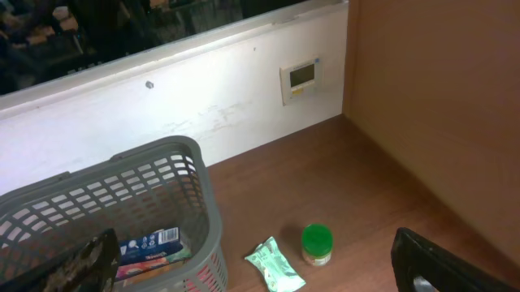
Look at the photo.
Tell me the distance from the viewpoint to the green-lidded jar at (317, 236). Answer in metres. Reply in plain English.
Relative to the camera, the green-lidded jar at (317, 236) sits at a depth of 0.558 metres.
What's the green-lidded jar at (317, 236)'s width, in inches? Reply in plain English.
The real width of the green-lidded jar at (317, 236) is roughly 2.4 inches.
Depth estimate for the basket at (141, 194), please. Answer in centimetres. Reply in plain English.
The basket at (141, 194) appears at a camera distance of 61.5 centimetres.
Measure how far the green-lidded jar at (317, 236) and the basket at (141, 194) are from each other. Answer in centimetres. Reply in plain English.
distance from the green-lidded jar at (317, 236) to the basket at (141, 194) is roughly 40.9 centimetres
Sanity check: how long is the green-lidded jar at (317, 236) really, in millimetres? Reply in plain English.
The actual length of the green-lidded jar at (317, 236) is close to 92 millimetres.
